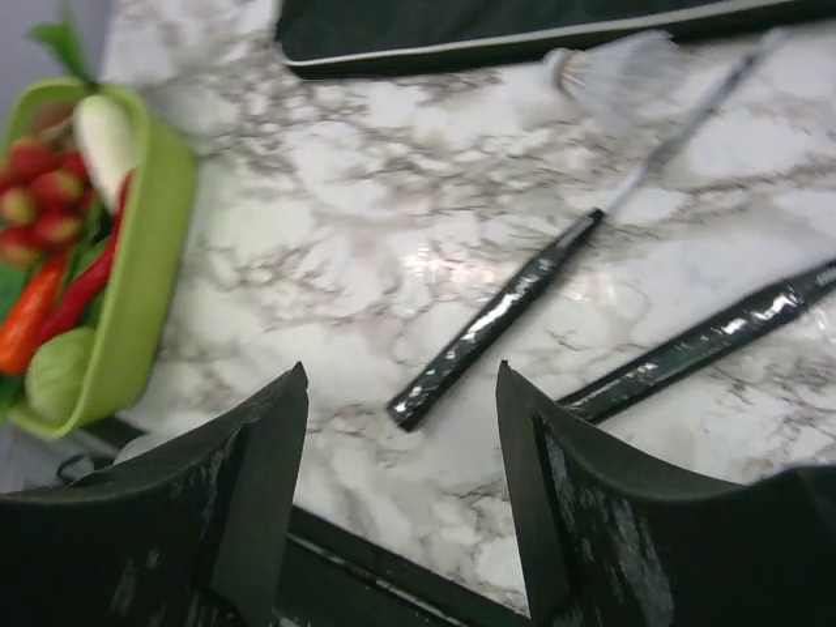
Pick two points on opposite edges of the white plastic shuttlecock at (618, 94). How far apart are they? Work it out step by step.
Real size ≈ 6.2 cm
Opposite edges: (608, 44), (626, 133)
Apparent size = √((626 − 608)² + (133 − 44)²) = 91 px
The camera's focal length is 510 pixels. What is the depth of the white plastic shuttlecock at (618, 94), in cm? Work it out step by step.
Depth = focal length × real size / apparent size = 510 × 6.2 / 91 = 34.7 cm
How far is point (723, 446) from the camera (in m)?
0.30
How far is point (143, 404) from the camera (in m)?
0.56
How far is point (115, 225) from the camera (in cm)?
50.6
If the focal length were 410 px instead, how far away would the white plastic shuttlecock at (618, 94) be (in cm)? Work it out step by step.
Depth = focal length × real size / apparent size = 410 × 6.2 / 91 = 27.9 cm
